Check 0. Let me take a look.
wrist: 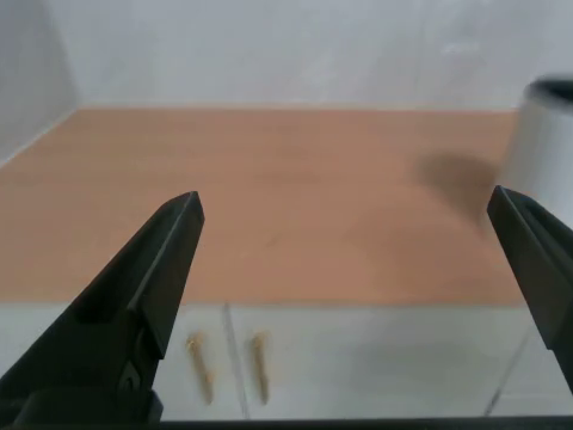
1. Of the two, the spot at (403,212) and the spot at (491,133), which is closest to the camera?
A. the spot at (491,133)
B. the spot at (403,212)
B. the spot at (403,212)
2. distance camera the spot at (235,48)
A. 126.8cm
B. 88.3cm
B. 88.3cm
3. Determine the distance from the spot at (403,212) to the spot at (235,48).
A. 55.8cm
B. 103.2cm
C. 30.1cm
A. 55.8cm
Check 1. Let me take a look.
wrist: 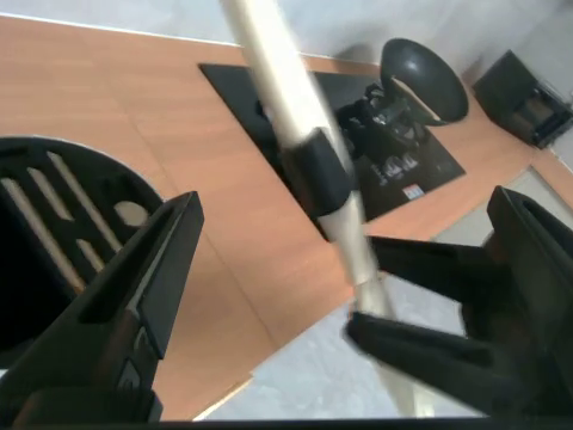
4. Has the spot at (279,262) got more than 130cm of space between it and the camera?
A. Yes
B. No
B. No
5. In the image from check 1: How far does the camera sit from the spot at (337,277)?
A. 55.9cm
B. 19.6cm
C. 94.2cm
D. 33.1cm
A. 55.9cm
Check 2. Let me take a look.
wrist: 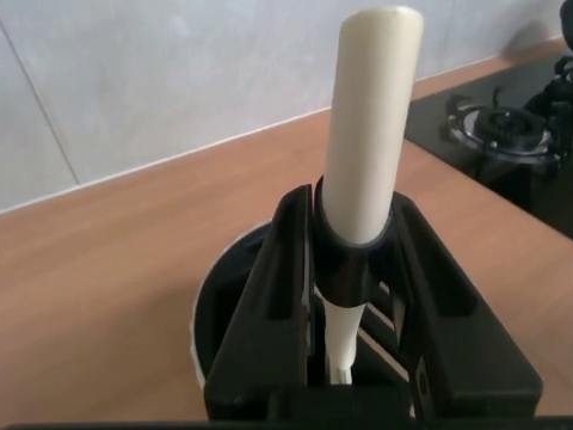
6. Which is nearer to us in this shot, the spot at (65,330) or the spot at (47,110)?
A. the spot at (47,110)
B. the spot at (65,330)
B. the spot at (65,330)
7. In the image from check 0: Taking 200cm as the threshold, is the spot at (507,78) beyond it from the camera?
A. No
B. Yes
A. No
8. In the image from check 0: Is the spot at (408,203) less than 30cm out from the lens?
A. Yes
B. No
B. No
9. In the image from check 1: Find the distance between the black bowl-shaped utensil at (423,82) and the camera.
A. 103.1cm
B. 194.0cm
A. 103.1cm
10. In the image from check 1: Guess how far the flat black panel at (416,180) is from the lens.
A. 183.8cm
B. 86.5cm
B. 86.5cm
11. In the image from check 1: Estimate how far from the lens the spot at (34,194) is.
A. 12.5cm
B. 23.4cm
B. 23.4cm
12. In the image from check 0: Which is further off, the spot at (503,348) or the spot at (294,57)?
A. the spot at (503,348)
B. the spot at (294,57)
B. the spot at (294,57)
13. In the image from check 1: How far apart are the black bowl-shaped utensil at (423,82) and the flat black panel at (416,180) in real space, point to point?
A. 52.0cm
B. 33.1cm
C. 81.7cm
B. 33.1cm
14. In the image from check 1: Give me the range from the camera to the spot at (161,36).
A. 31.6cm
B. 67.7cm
B. 67.7cm
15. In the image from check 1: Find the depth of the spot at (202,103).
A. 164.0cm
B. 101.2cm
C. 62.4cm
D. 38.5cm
C. 62.4cm
